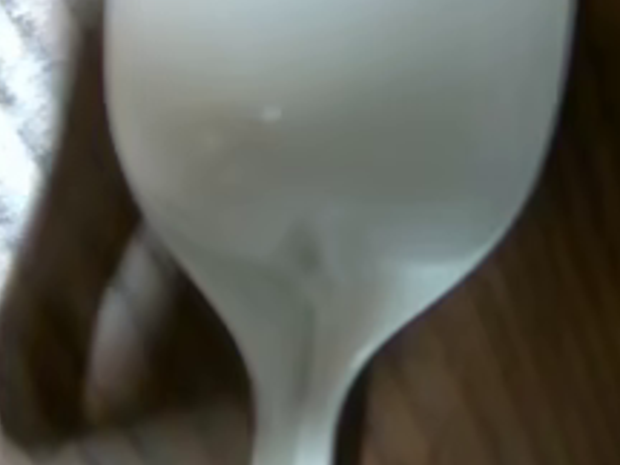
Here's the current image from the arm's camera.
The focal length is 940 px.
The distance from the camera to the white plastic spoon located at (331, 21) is 7.7 centimeters.
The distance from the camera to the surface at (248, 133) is 8.3 centimeters.
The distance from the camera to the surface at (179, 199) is 8.8 centimeters.
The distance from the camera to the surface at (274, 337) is 9.3 centimeters.
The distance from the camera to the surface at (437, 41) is 7.6 centimeters.
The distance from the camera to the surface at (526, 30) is 7.5 centimeters.
